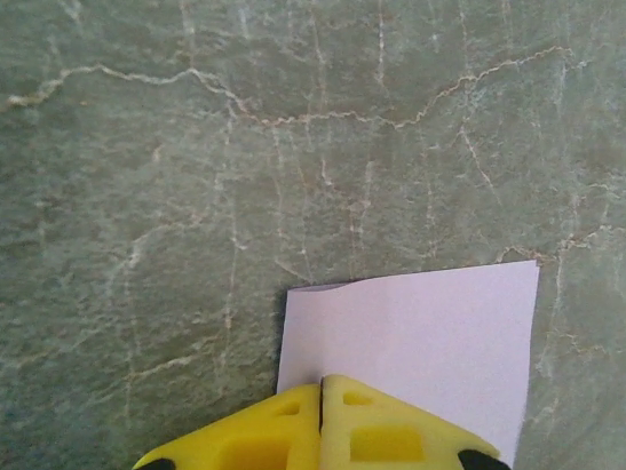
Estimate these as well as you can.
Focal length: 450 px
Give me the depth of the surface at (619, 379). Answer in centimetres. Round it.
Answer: Roughly 21 centimeters.
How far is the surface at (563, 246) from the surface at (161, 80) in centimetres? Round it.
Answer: Roughly 14 centimeters.
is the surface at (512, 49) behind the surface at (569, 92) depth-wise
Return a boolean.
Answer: False
